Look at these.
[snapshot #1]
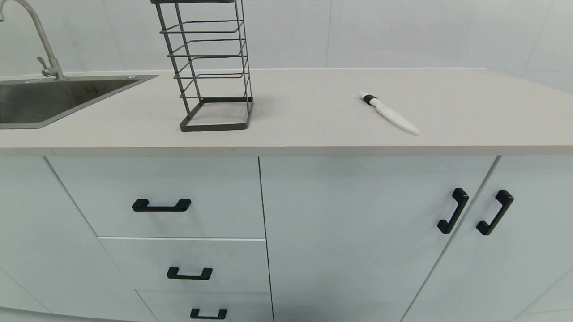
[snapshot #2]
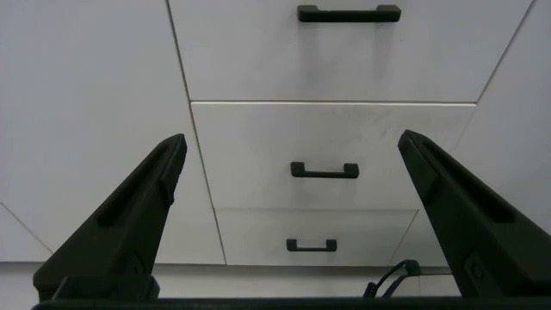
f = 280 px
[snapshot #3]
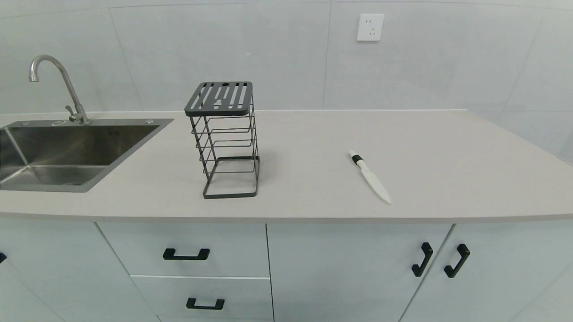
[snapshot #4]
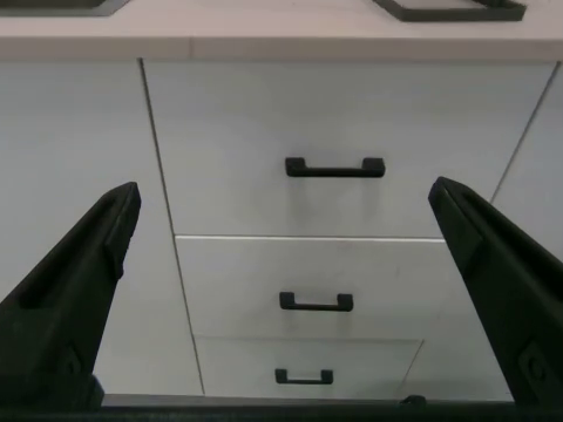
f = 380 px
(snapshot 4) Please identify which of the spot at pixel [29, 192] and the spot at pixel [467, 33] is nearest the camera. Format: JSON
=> {"answer": "spot at pixel [467, 33]"}
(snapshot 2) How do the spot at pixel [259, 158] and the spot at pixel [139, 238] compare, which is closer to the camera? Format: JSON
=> {"answer": "spot at pixel [139, 238]"}
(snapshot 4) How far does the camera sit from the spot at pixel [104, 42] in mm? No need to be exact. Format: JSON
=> {"answer_mm": 294}
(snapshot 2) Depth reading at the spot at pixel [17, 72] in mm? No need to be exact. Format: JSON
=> {"answer_mm": 329}
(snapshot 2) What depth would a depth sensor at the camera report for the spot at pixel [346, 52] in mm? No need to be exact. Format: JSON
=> {"answer_mm": 315}
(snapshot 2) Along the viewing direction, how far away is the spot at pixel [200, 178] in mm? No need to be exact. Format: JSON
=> {"answer_mm": 440}
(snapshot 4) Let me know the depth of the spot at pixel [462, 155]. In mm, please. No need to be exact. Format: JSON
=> {"answer_mm": 389}
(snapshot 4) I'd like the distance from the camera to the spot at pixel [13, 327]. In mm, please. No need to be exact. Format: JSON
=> {"answer_mm": 70}
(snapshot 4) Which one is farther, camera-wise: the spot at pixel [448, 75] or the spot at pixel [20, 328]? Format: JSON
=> {"answer": "spot at pixel [448, 75]"}
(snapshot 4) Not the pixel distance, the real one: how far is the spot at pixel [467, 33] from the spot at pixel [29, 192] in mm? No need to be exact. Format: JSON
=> {"answer_mm": 440}
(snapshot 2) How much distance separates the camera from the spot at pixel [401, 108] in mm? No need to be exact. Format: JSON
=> {"answer_mm": 361}
